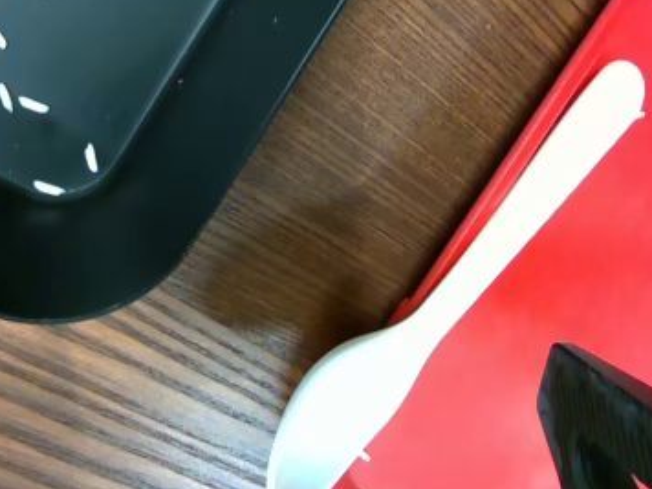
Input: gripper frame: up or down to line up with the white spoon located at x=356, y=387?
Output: Move down.
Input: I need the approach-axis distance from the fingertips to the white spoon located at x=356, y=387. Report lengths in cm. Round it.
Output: Approximately 4 cm.
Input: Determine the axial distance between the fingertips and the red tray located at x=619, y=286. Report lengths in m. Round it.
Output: The red tray located at x=619, y=286 is 0.10 m ahead.
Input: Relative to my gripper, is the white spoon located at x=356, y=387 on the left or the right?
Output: Should be right.
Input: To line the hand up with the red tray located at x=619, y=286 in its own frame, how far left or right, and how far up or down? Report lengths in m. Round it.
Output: Shift 0.13 m right and 0.06 m down.
